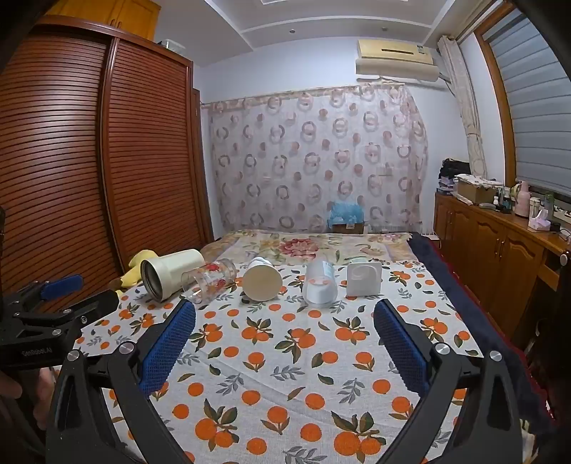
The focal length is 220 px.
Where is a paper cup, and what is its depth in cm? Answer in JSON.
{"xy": [262, 282], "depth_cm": 37.9}
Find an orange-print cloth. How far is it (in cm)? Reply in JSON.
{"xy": [280, 379], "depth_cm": 22.0}
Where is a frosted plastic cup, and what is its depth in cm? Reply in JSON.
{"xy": [203, 284], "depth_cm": 37.0}
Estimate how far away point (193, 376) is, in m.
0.22
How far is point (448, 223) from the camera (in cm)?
162.9
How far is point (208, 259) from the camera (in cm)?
117.0
